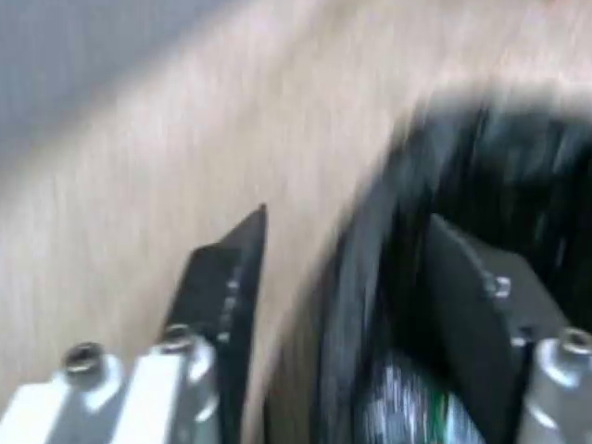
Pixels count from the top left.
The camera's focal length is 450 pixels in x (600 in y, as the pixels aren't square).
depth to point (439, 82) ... 25.2 in.
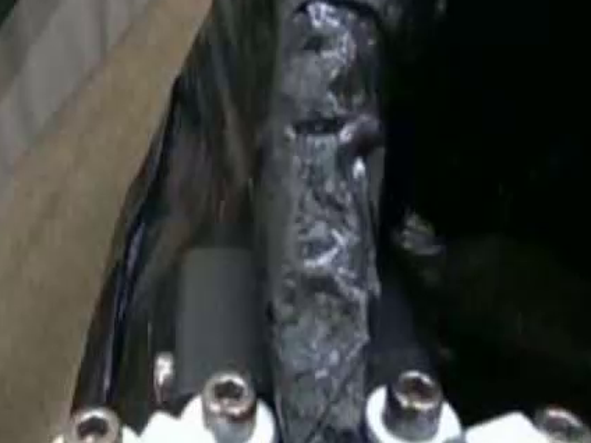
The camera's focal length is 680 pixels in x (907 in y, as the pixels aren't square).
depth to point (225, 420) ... 3.3 in.
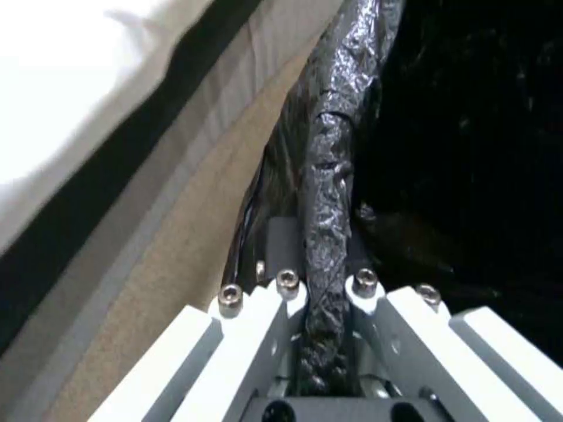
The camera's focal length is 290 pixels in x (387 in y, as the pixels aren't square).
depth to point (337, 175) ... 4.0 in.
